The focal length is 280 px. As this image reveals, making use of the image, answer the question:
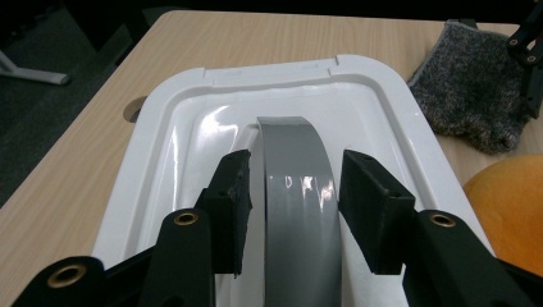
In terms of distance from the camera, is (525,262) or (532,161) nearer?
(525,262)

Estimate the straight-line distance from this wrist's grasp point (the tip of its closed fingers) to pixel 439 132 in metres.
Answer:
0.260

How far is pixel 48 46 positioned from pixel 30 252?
80.56 inches

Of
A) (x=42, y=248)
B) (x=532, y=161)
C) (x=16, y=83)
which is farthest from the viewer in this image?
(x=16, y=83)

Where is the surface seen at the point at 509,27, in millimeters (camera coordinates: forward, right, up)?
(406, 348, 185)

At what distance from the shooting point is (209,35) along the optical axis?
46.0 cm

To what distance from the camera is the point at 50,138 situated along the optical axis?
1.276 m

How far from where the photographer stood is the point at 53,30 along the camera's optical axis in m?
1.870

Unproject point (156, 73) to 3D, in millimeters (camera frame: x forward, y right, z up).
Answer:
(411, -170, 119)

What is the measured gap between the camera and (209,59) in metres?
0.420

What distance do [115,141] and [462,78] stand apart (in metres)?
0.420

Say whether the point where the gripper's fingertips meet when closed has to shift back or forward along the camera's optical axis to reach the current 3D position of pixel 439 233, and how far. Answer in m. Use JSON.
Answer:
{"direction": "back", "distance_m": 0.050}

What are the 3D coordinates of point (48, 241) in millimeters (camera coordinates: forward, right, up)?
(271, -220, -86)

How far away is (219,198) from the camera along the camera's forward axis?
7.3 centimetres

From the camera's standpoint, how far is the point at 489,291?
4.8 cm

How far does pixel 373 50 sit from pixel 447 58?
0.322 ft

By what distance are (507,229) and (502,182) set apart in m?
0.033

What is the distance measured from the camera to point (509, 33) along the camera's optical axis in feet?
1.293

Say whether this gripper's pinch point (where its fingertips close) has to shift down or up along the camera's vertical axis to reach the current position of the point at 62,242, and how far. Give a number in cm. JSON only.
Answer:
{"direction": "down", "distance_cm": 7.9}

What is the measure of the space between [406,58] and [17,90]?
194.6cm

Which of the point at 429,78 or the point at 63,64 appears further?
the point at 63,64

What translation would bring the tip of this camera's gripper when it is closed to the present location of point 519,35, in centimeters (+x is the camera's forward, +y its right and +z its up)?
(12.3, 20.3, 10.9)

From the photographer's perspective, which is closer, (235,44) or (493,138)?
(493,138)

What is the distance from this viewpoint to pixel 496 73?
0.310 meters

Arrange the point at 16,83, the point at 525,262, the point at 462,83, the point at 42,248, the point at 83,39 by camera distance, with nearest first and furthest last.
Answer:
the point at 525,262 < the point at 42,248 < the point at 462,83 < the point at 16,83 < the point at 83,39

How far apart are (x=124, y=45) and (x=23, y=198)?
1.664 m

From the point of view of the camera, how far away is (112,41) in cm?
171.3
